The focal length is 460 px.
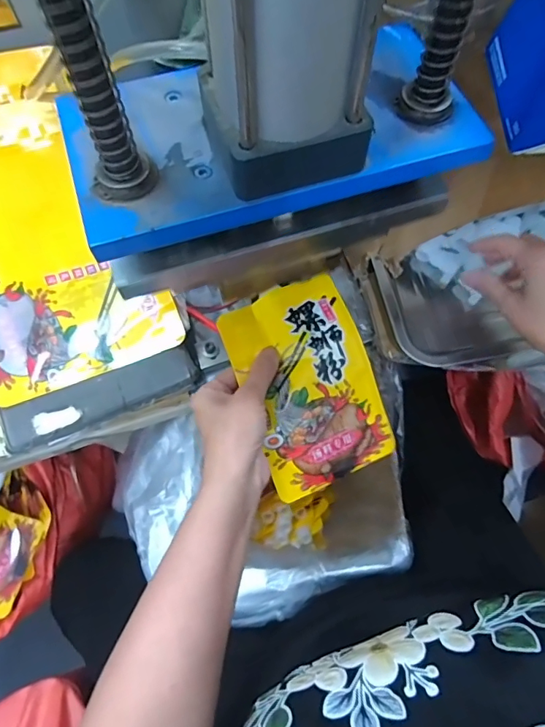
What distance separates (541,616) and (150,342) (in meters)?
0.351

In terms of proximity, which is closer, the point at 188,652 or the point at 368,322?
the point at 188,652

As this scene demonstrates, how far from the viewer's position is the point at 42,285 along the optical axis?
0.430 metres

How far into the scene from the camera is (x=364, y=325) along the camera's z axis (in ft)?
1.573

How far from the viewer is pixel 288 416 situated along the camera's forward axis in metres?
0.383

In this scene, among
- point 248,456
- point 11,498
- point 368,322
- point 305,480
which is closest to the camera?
point 248,456

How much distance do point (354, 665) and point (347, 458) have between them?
17.4 cm

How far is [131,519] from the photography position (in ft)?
1.813

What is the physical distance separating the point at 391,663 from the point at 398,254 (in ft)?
1.195

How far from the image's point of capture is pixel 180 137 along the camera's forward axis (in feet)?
0.865

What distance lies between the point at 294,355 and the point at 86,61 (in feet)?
0.837

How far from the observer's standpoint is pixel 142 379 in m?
0.420

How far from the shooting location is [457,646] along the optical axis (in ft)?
0.800

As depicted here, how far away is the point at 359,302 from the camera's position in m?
0.484

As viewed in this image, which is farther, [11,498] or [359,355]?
[11,498]

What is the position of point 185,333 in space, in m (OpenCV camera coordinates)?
(-0.081, -0.028, 0.432)

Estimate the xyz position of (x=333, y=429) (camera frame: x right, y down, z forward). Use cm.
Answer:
(5.2, 5.7, 39.4)

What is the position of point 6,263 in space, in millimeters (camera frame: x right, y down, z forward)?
(-245, -92, 422)

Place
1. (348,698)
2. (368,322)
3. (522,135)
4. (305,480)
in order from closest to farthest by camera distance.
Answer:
(348,698)
(522,135)
(305,480)
(368,322)

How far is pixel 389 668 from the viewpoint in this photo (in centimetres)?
23.9

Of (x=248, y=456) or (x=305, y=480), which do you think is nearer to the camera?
(x=248, y=456)

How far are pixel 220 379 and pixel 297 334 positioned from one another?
76mm

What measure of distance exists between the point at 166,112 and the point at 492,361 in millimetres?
366
